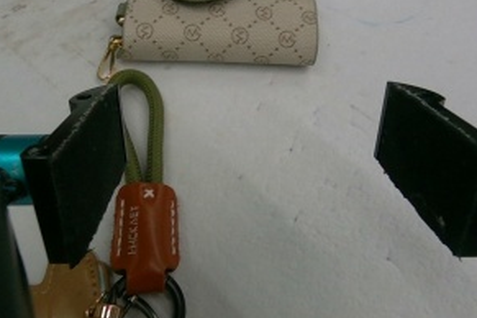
(1) What does the orange-brown tag seen at (145, 256) measure across? (in mm)
Solution: Around 23 mm, I'd say.
(2) What distance separates the beige monogrammed key pouch from the camera? (in mm)
Solution: The beige monogrammed key pouch sits about 181 mm away.
(3) Need depth of the orange-brown tag seen at (145, 256) from the camera. (in mm)
Solution: Approximately 123 mm.
(4) Length of the orange-brown tag seen at (145, 256) (longest side)? (in mm)
Solution: About 39 mm.
